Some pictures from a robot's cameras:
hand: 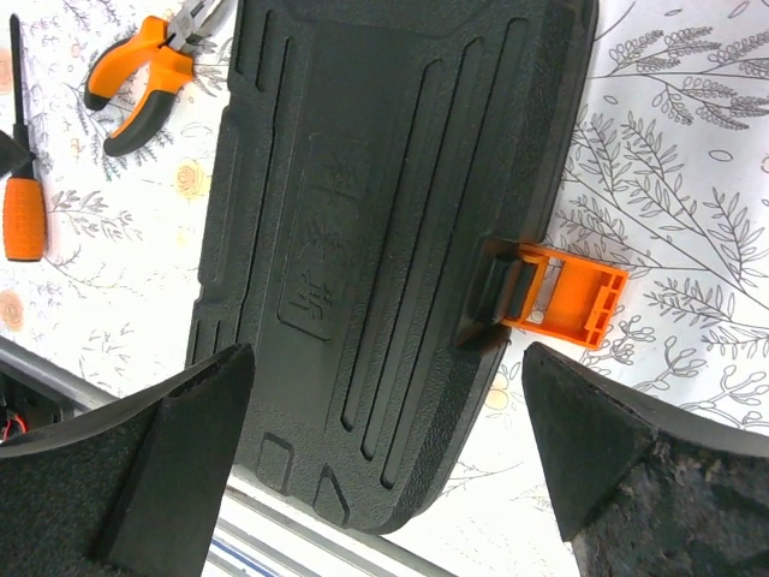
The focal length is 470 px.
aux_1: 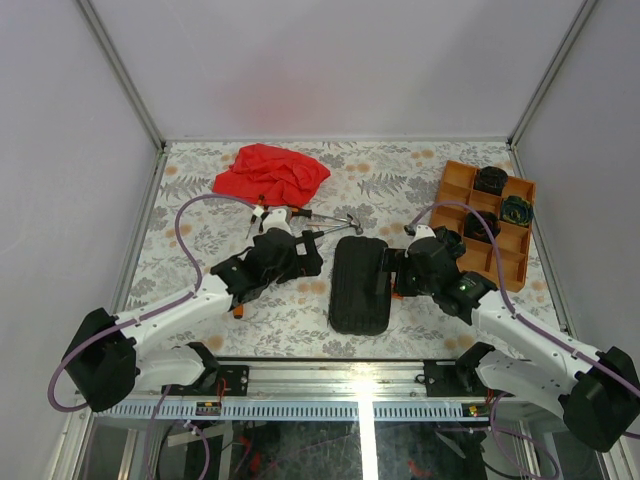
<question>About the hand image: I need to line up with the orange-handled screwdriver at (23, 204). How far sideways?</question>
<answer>Left: 28.3 cm.</answer>
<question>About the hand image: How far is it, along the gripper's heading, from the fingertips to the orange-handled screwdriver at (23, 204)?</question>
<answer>20.2 cm.</answer>
